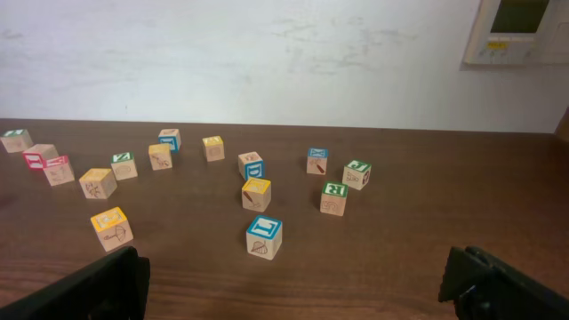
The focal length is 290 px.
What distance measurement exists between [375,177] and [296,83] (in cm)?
26.6

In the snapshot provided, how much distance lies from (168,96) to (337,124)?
14.96 inches

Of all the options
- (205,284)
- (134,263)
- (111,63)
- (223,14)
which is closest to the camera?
(134,263)

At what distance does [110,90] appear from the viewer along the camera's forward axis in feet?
2.04

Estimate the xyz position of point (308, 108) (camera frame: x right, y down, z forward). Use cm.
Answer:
(6.0, -11.3, 63.8)

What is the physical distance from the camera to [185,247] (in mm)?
330

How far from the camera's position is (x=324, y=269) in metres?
0.31

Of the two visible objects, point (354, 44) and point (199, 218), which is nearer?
point (199, 218)

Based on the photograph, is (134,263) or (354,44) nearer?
(134,263)

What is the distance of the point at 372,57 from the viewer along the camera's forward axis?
0.58 metres

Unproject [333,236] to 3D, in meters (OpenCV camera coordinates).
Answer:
(0.063, 0.094, 0.351)

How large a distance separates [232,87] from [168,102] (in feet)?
0.49

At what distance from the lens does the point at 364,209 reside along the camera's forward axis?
1.307ft

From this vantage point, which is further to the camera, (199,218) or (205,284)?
(199,218)

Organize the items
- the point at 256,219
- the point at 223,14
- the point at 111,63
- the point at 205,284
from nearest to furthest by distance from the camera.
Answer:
1. the point at 205,284
2. the point at 256,219
3. the point at 223,14
4. the point at 111,63

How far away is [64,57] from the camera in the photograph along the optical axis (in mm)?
589

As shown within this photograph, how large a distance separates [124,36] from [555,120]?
0.94 meters

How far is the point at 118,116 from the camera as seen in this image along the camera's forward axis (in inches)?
25.72

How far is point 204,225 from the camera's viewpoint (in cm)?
36.4

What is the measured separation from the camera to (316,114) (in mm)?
645

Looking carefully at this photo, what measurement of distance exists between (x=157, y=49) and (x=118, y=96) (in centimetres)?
14.5

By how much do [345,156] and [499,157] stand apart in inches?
11.57

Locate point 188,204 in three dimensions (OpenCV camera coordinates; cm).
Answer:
(-13.0, 6.4, 40.0)
